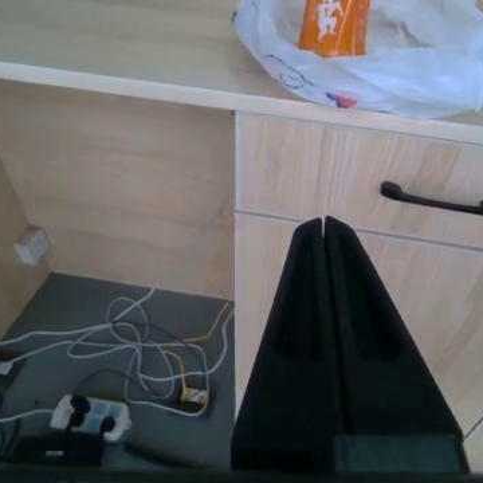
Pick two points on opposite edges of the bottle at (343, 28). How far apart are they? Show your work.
Physical size ≈ 6.3 cm
Edge pixels: (302, 28), (366, 28)
Size in pixels = 366 − 302 = 64 px
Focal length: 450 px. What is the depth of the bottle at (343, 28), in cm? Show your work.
Distance from the camera = focal length × physical size / size in pixels = 450 × 6.3 / 64 = 44.3 cm
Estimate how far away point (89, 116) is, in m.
1.03
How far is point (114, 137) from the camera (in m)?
1.06
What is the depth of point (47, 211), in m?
1.26
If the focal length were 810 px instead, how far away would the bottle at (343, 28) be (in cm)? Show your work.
Distance from the camera = focal length × physical size / size in pixels = 810 × 6.3 / 64 = 79.7 cm
